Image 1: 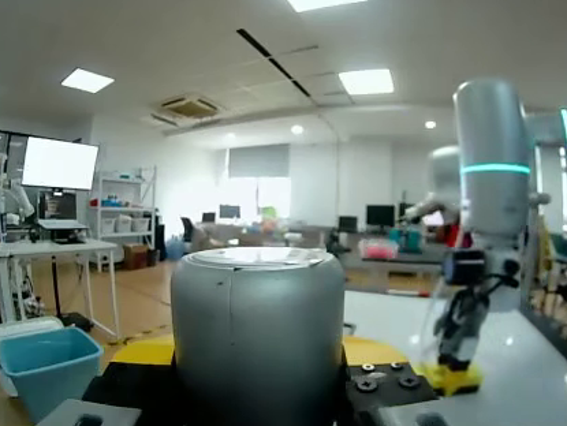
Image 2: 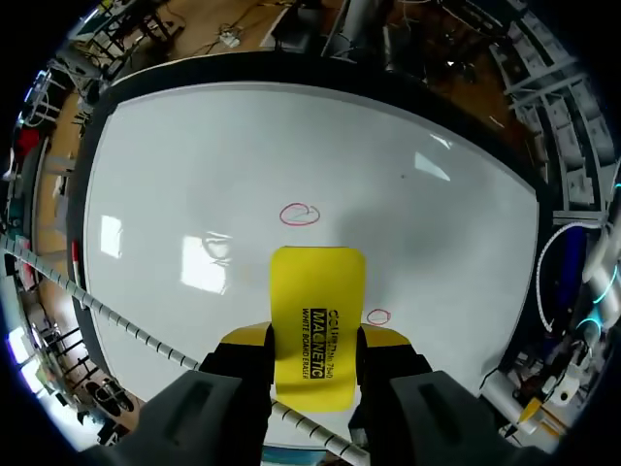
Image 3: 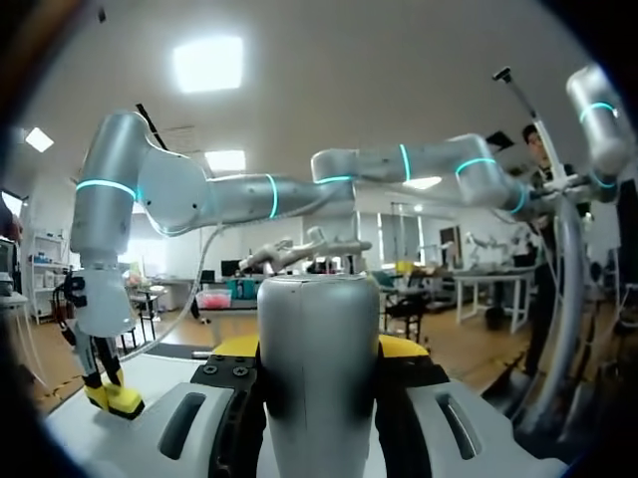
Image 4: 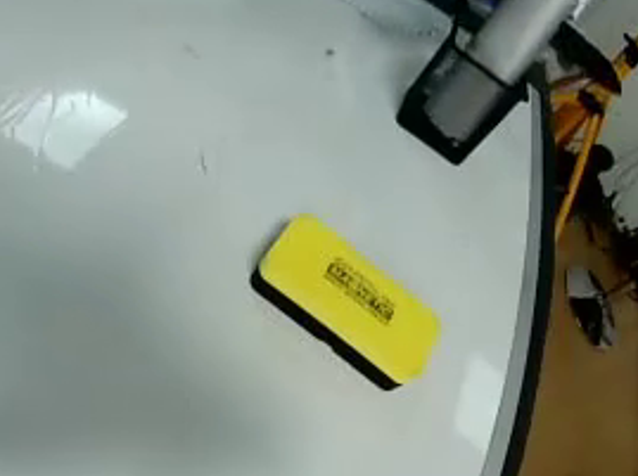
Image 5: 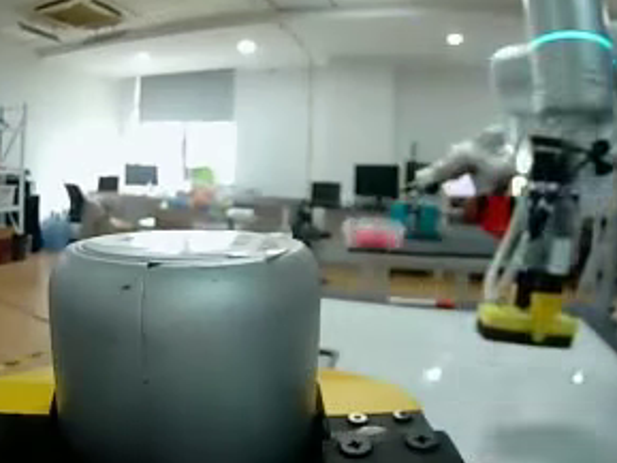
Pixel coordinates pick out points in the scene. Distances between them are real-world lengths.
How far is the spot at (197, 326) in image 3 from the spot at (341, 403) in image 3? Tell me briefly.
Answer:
About 3.84 metres.
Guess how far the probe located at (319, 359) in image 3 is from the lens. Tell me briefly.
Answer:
Roughly 0.07 metres from the viewpoint.
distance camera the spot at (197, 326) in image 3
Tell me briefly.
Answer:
2.95 metres from the camera.
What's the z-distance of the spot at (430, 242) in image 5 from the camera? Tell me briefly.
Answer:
Roughly 1.99 metres.
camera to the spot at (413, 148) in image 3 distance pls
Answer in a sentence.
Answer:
It's about 0.46 metres away.
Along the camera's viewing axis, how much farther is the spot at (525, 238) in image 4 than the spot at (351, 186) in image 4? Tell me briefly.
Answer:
Roughly 0.08 metres.
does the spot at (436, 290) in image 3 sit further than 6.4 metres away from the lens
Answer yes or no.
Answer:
No.
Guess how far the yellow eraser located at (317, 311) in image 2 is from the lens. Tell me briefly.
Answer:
Roughly 0.09 metres.
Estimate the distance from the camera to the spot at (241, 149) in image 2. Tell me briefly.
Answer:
Around 0.20 metres.
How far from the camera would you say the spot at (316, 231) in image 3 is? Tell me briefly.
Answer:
About 1.47 metres from the camera.
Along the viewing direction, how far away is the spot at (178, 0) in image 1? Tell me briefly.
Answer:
1.74 metres or so.
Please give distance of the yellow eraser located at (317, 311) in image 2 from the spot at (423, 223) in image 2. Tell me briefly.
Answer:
Best guess: 0.19 metres.
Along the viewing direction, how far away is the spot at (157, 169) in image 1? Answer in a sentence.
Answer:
Its depth is about 4.95 metres.
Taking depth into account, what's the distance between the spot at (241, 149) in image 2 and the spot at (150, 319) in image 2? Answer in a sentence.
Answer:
They're about 0.26 metres apart.
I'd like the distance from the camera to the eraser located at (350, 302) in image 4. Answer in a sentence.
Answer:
The camera is 0.27 metres from the eraser located at (350, 302) in image 4.
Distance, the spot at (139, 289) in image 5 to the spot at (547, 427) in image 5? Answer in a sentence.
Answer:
I'd say 0.48 metres.
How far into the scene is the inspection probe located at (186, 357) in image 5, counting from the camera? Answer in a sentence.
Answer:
I'd estimate 0.07 metres.
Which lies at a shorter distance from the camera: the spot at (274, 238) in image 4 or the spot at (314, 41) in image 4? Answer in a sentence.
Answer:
The spot at (274, 238) in image 4 is the nearer one.
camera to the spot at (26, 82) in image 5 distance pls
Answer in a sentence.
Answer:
I'd say 4.24 metres.
